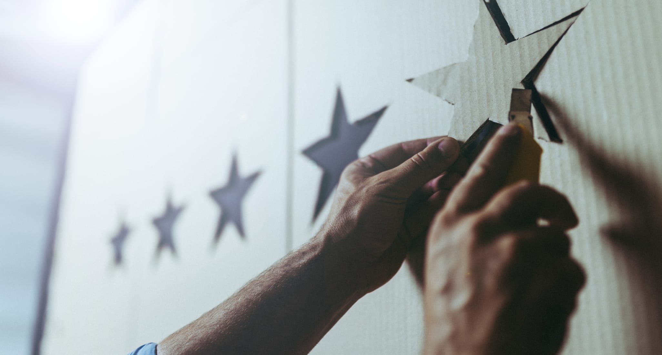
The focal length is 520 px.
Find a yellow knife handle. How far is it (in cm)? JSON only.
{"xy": [526, 160], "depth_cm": 49.4}
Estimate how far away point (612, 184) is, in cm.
55.4
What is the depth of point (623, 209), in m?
0.545
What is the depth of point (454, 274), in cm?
44.7
